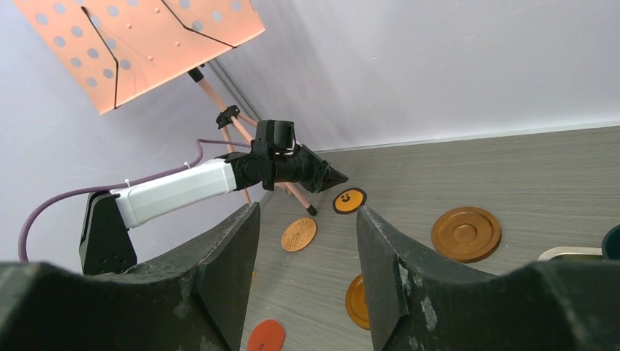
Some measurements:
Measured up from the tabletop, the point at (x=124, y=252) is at 32 cm.
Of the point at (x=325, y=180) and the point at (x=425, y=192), the point at (x=325, y=180) is higher.
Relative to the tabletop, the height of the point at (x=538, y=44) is 17 cm.
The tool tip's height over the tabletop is 40 cm.
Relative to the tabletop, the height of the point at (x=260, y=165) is 25 cm.
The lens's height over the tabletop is 48 cm.
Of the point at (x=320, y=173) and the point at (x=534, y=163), the point at (x=320, y=173) is higher.
